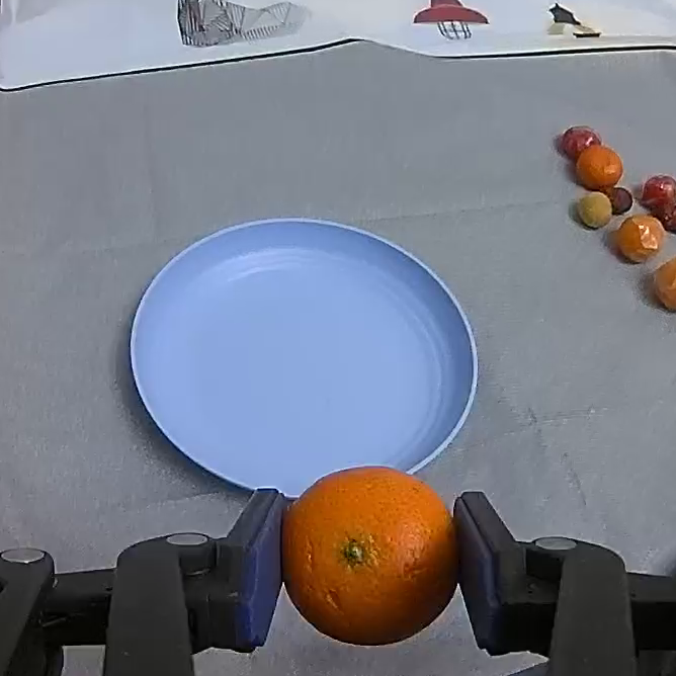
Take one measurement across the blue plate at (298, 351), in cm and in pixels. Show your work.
True size ≈ 19.7 cm
Edge pixels: (136, 387), (465, 319)
Apparent size = √((465 - 136)² + (387 - 319)²) = 336 px
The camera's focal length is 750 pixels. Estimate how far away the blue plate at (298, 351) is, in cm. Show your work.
Distance from the camera = focal length × true size / apparent size = 750 × 19.7 / 336 = 44.0 cm
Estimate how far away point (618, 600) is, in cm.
8.3
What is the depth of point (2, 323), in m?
0.407
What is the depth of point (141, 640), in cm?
7.4
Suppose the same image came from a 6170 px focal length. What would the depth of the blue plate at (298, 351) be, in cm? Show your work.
Distance from the camera = focal length × true size / apparent size = 6170 × 19.7 / 336 = 361.8 cm
